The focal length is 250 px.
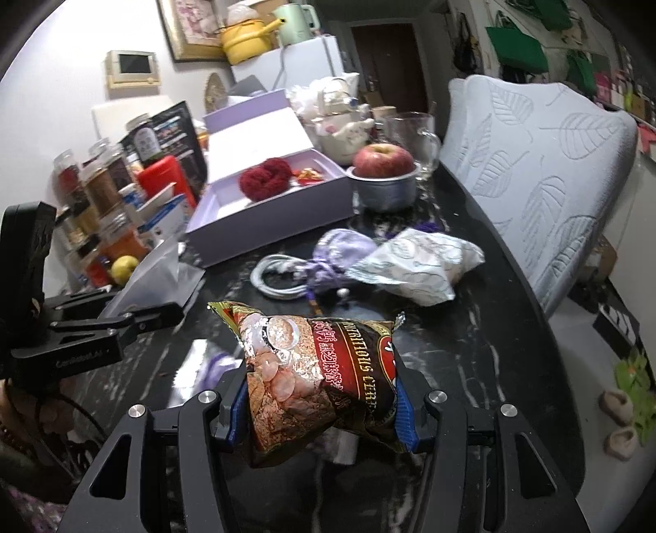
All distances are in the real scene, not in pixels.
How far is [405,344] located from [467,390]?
0.059 meters

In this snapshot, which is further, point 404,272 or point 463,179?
point 463,179

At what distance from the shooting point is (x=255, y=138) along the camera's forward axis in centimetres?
49.3

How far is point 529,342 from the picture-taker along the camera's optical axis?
14.3cm

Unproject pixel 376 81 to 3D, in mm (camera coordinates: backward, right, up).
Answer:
(-2778, 778, 2879)

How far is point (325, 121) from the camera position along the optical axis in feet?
1.404

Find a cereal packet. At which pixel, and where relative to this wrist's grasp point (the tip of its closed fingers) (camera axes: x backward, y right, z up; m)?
(320, 365), offset (0.041, -0.002, 0.005)

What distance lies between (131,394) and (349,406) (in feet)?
0.792

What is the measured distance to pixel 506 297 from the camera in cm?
17.9

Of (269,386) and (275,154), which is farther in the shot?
(275,154)

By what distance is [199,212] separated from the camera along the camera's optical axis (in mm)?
350

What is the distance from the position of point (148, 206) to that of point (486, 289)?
1.634 ft

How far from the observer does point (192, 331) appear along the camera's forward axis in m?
0.237

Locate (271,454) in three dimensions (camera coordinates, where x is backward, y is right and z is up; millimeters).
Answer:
(-75, -19, -64)

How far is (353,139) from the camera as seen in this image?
43.4 centimetres

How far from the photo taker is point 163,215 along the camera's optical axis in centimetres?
37.8

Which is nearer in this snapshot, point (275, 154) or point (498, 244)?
point (498, 244)

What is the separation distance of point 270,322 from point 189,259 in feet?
1.047
